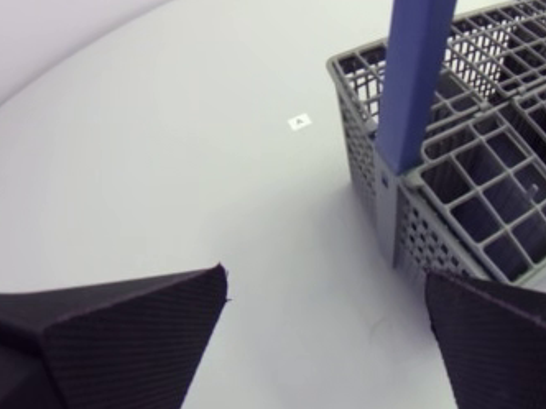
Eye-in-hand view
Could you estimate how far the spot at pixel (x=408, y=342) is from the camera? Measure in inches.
8.5 in
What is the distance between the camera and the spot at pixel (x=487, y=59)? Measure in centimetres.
15.8 cm
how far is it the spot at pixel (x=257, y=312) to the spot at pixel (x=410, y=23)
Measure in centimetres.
21.2 cm
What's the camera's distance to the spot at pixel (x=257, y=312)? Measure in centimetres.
25.3 cm
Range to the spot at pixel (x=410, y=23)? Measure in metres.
0.087 m
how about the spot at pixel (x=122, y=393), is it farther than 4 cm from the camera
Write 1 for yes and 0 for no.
1
